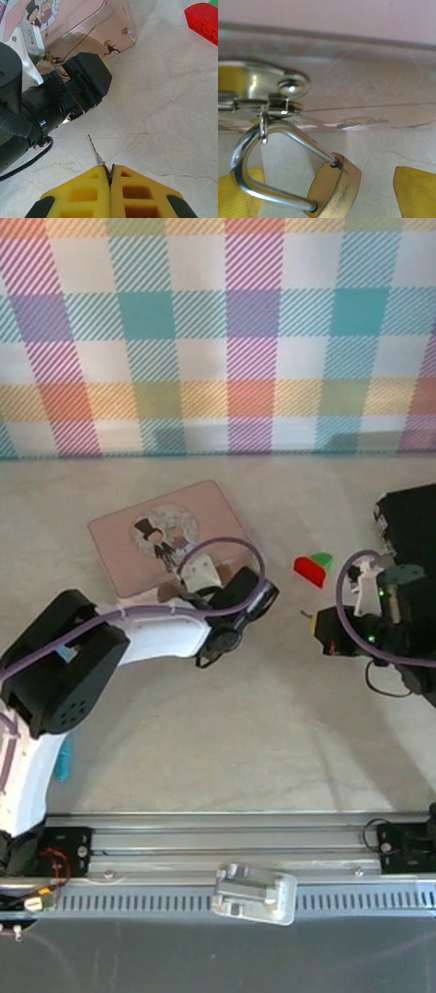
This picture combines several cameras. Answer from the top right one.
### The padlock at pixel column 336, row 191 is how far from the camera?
approx. 7.9 cm

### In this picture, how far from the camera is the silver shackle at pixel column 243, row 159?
approx. 6.0 cm

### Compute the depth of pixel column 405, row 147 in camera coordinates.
approx. 11.9 cm

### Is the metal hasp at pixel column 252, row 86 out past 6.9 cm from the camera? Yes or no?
no

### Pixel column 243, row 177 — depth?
approx. 6.0 cm

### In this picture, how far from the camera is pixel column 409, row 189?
approx. 7.7 cm

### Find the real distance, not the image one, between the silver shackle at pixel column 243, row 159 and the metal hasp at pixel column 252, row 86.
approx. 2.9 cm

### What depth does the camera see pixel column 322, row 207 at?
approx. 7.7 cm

